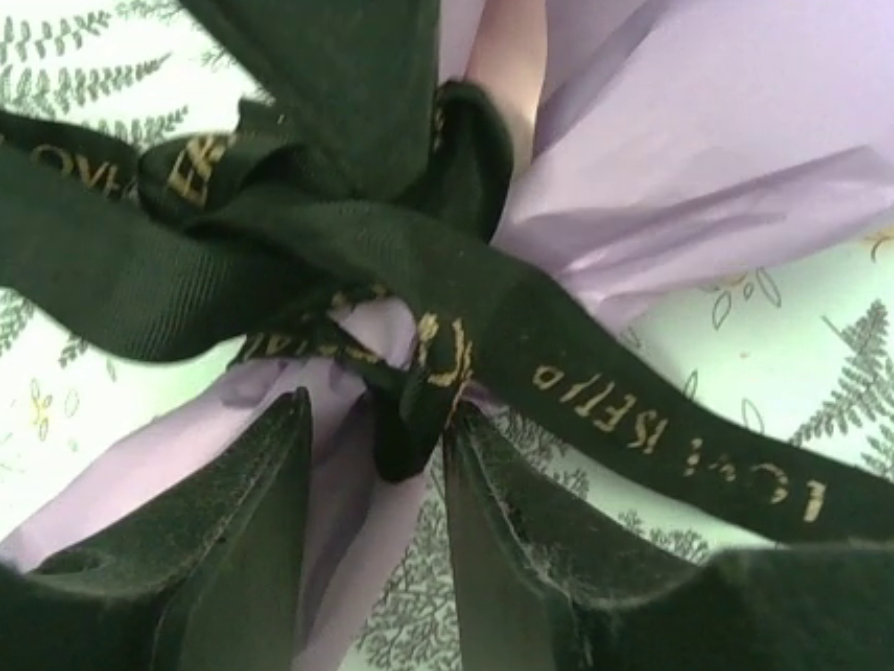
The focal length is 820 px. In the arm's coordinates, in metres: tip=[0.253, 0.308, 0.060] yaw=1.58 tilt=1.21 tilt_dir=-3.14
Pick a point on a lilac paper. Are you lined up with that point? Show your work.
Lilac paper: at (801, 3)
Going straight down, the gripper lands at: (374, 435)
Gap right in the picture ≈ 0.081 m
Gap up in the picture ≈ 0.075 m
Picture right, in the arm's axes = (cos(yaw), sin(yaw)) = (cos(1.58), sin(1.58)) = (-0.009, 1.000)
Picture up, in the arm's axes = (-sin(yaw), cos(yaw)) = (-1.000, -0.009)
Move = gap right × picture right + gap up × picture up = 0.081 × (-0.009, 1.000) + 0.075 × (-1.000, -0.009) = (-0.076, 0.080) m
Goal = tip + move = (0.253, 0.308) + (-0.076, 0.080) = (0.177, 0.388) m
Length of the move = √((-0.076)² + 0.080²) = 0.110 m
Lined up (within 0.02 m)? 0.110 ≥ 0.02, so no
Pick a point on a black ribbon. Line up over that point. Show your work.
Black ribbon: at (182, 247)
Going straight down, the gripper lands at: (374, 435)
Gap right in the picture ≈ -0.033 m
Gap up in the picture ≈ 0.026 m
Picture right, in the arm's axes = (cos(yaw), sin(yaw)) = (cos(1.58), sin(1.58)) = (-0.009, 1.000)
Picture up, in the arm's axes = (-sin(yaw), cos(yaw)) = (-1.000, -0.009)
Move = gap right × picture right + gap up × picture up = -0.033 × (-0.009, 1.000) + 0.026 × (-1.000, -0.009) = (-0.026, -0.033) m
Goal = tip + move = (0.253, 0.308) + (-0.026, -0.033) = (0.227, 0.275) m
Length of the move = √((-0.026)² + (-0.033)²) = 0.042 m
Lined up before the move (within 0.02 m)? 0.042 ≥ 0.02, so no
